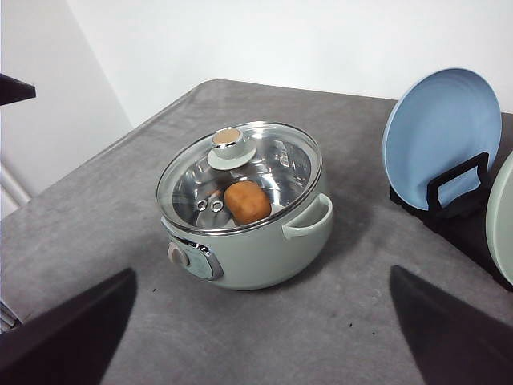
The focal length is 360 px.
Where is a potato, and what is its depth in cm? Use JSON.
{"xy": [246, 200], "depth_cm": 52.0}
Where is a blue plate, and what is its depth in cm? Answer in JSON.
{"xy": [444, 122], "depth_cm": 52.5}
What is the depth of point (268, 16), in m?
0.888
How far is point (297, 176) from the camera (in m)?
0.538
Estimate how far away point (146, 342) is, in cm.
49.9
